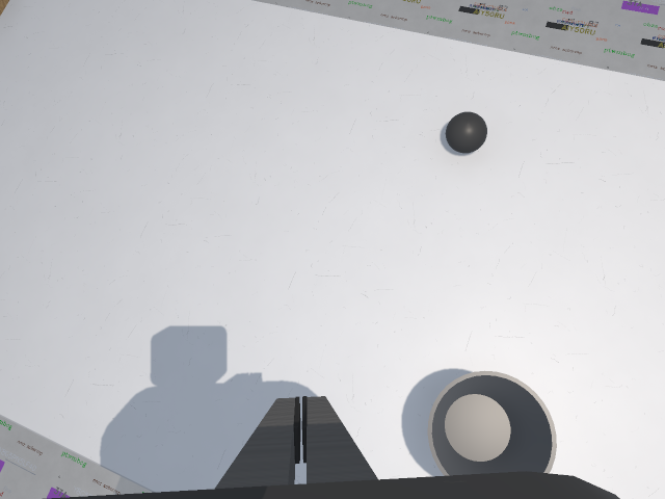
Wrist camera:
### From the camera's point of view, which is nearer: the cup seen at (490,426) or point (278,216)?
cup seen at (490,426)

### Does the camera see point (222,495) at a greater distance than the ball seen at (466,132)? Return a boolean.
False

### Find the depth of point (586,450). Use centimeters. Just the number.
41.3

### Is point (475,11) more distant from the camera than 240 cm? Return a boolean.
False

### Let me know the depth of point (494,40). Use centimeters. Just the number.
154.3

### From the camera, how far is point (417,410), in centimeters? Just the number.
44.3

